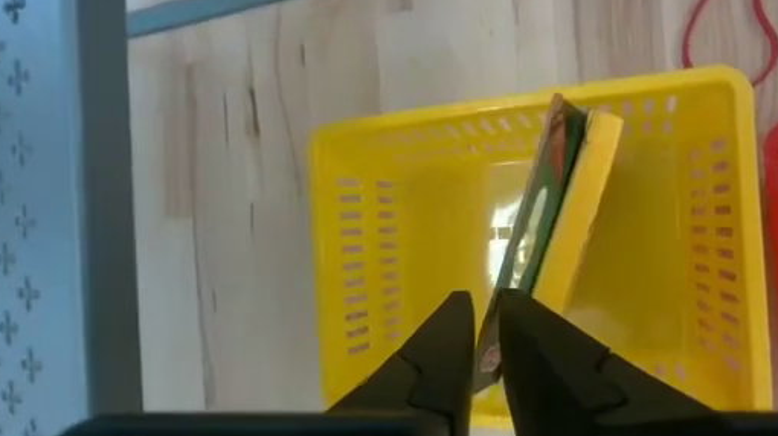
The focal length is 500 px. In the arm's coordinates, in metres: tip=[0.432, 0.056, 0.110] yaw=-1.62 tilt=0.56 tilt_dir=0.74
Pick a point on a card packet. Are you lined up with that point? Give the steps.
Card packet: at (551, 221)
Going straight down, the gripper lands at: (576, 279)
Error right in the picture ~ 0.012 m (measured parallel to the ground, though from here the point appears left of the landing spot)
Error up in the picture ~ 0.020 m
Picture right, in the arm's axes = (cos(yaw), sin(yaw)) = (cos(-1.62), sin(-1.62)) = (-0.049, -0.999)
Picture up, in the arm's axes = (-sin(yaw), cos(yaw)) = (0.999, -0.049)
Move = error right * picture right + error up * picture up = 0.012 * (-0.049, -0.999) + 0.020 * (0.999, -0.049) = (0.019, -0.013) m
Target = tip + move = (0.432, 0.056) + (0.019, -0.013) = (0.451, 0.043) m
Length of the move = sqrt(0.019**2 + (-0.013)**2) = 0.023 m
Lined up (within 0.02 m)? 0.023 >= 0.02, so no
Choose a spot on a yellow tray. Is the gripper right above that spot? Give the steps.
Yellow tray: at (353, 252)
Going straight down, the gripper lands at: (576, 279)
Error right in the picture ~ -0.083 m
Error up in the picture ~ 0.012 m
Picture right, in the arm's axes = (cos(yaw), sin(yaw)) = (cos(-1.62), sin(-1.62)) = (-0.049, -0.999)
Picture up, in the arm's axes = (-sin(yaw), cos(yaw)) = (0.999, -0.049)
Move = error right * picture right + error up * picture up = -0.083 * (-0.049, -0.999) + 0.012 * (0.999, -0.049) = (0.016, 0.082) m
Target = tip + move = (0.432, 0.056) + (0.016, 0.082) = (0.448, 0.138) m
Length of the move = sqrt(0.016**2 + 0.082**2) = 0.084 m
Lined up (within 0.02 m)? 0.084 >= 0.02, so no
